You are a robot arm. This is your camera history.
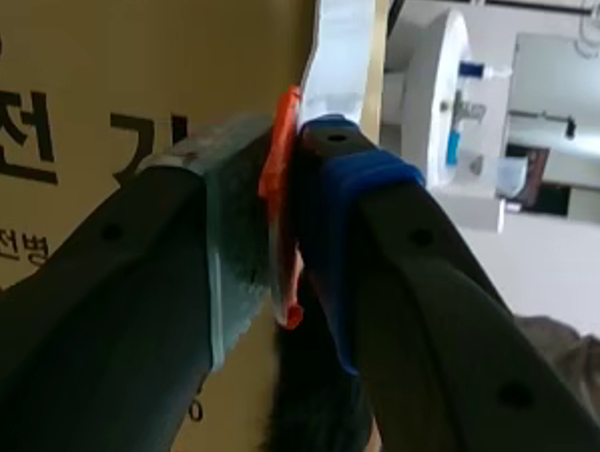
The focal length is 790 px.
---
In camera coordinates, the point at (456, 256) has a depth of 3.5 inches.
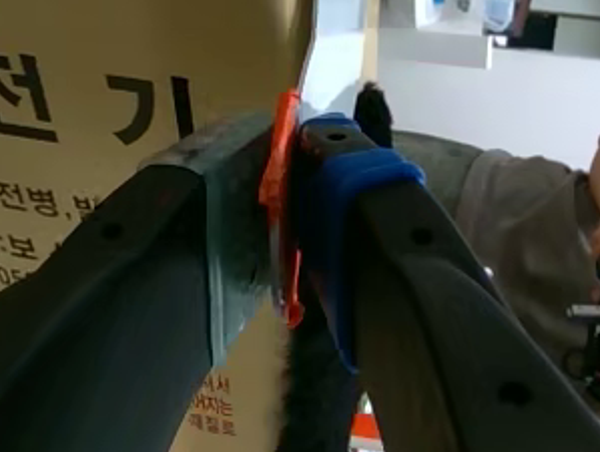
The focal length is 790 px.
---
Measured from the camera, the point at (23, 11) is 5.2 inches away.
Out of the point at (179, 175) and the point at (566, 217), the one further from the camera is the point at (566, 217).
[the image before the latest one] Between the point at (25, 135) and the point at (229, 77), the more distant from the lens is the point at (25, 135).
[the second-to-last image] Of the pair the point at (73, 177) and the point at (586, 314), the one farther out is the point at (586, 314).
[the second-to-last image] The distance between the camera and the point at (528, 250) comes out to 97.7 inches.
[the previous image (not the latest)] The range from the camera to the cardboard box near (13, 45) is 5.7 inches.
